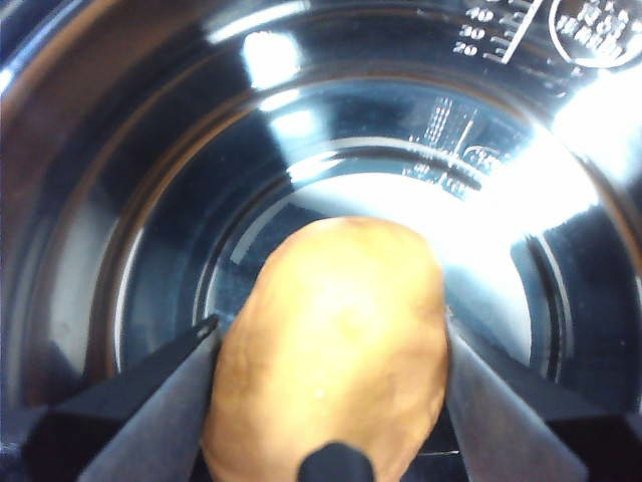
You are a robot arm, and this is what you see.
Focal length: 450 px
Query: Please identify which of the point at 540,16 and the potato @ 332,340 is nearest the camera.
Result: The potato @ 332,340.
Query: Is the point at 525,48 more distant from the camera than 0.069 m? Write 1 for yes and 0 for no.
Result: 1
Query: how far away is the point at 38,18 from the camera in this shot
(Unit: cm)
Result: 9.8 cm.
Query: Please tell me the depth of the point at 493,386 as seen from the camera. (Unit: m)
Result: 0.101 m.
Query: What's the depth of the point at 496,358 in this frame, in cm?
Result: 10.5 cm.
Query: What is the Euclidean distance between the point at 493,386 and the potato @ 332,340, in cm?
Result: 3.7 cm.
